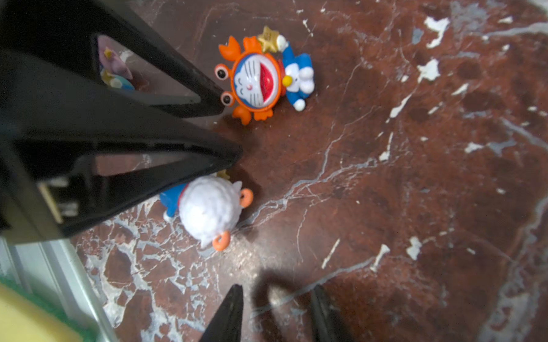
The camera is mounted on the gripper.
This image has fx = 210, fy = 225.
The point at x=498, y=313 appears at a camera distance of 3 inches.
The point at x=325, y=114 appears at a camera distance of 5 inches.
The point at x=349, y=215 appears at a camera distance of 4 inches.
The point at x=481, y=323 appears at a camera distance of 3 inches.
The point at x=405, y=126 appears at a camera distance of 4 inches.
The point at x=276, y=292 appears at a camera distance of 4 inches.
